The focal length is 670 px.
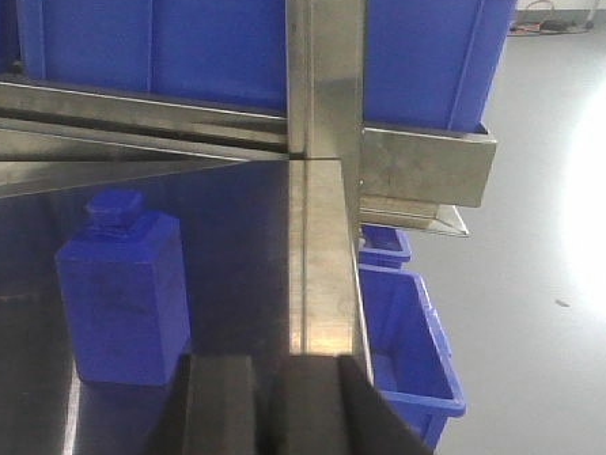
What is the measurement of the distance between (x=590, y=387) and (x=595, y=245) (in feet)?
2.070

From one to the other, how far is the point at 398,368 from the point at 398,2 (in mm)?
790

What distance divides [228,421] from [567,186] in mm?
2343

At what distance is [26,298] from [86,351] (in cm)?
9.3

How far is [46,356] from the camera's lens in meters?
0.338

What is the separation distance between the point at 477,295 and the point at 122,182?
4.325 ft

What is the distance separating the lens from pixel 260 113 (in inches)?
24.11

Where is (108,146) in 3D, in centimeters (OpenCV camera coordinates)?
(-17.3, -7.3, 58.8)

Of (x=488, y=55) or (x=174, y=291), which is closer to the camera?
(x=174, y=291)

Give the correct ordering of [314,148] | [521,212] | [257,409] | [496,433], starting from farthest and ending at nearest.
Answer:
1. [521,212]
2. [496,433]
3. [314,148]
4. [257,409]

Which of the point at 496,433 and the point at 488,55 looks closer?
the point at 488,55

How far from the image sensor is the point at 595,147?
8.413 ft

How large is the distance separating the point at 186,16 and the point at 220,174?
6.14 inches

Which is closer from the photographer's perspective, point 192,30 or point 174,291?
point 174,291

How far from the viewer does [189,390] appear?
0.333 feet

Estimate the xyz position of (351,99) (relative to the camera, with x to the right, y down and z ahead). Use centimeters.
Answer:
(4.0, -10.7, 56.1)

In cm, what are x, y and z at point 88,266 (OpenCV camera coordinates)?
(-9.5, 1.7, 29.4)

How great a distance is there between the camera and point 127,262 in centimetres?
29.1

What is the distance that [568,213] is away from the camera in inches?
82.51

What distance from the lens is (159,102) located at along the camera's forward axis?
1.999ft

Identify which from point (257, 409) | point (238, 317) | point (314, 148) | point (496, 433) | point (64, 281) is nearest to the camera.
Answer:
point (257, 409)

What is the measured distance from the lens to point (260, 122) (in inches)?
24.10

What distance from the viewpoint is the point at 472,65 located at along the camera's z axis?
24.33 inches
